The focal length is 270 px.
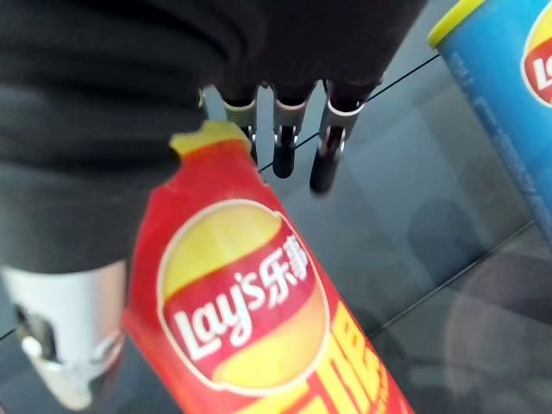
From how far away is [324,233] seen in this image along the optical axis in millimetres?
305

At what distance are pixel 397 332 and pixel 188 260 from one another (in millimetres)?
316

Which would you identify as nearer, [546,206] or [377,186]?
[546,206]

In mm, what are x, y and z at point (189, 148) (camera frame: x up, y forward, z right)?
(22, 85, -23)

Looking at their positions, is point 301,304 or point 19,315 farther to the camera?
point 301,304

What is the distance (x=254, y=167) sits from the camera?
9.8 cm

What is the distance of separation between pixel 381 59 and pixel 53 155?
7.5 centimetres

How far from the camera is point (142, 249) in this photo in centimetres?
7.6

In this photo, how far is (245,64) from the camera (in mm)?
61

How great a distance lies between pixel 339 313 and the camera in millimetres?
92

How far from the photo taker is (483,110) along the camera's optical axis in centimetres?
14.5

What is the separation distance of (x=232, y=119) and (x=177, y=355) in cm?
10.3

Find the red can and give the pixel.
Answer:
[258,301]

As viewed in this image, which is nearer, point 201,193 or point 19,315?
point 19,315

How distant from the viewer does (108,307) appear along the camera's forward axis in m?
0.064

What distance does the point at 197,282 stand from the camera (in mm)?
75

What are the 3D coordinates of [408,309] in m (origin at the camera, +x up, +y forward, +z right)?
(-0.108, 0.332, 0.177)

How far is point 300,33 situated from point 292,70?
12 millimetres
